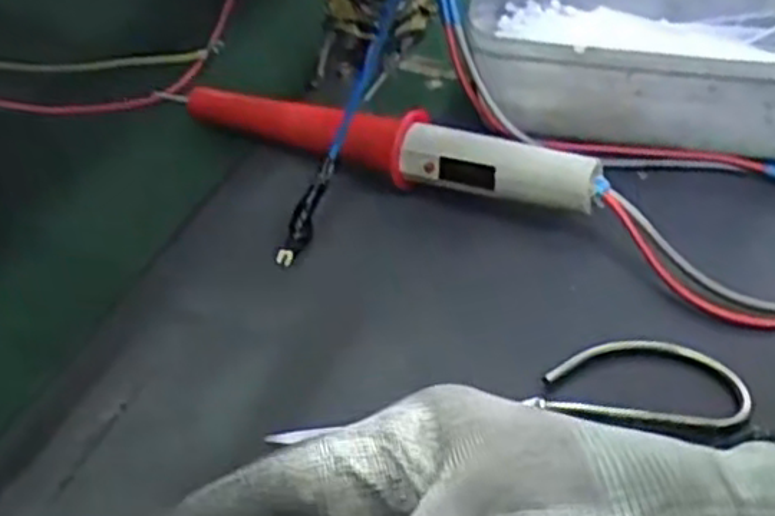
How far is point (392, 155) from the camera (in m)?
0.501
